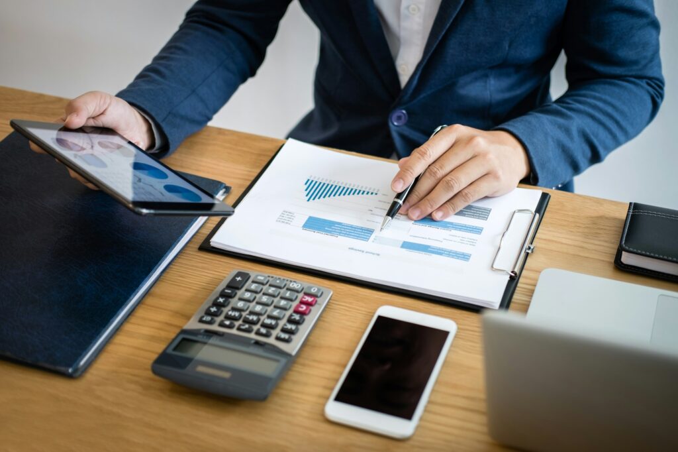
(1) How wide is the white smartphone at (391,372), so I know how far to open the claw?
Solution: 7.5 cm
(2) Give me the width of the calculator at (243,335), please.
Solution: 10.1 cm
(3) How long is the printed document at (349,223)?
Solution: 26.7 cm
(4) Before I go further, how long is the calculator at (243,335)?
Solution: 16.3 cm
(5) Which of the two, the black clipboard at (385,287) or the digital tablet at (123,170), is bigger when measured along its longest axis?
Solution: the black clipboard
